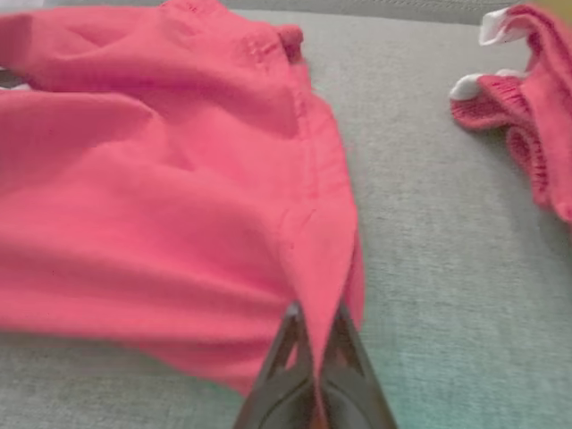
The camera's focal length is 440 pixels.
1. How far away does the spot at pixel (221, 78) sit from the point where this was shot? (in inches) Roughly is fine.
I'd say 8 inches.
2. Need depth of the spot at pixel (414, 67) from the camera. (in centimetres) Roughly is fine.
I'd say 26 centimetres.
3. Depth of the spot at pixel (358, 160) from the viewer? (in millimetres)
That's 190 millimetres.
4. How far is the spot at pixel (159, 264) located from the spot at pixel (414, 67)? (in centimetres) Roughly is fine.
About 19 centimetres apart.
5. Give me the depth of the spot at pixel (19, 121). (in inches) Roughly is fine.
Estimated at 7 inches.
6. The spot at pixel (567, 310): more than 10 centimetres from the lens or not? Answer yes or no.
Yes
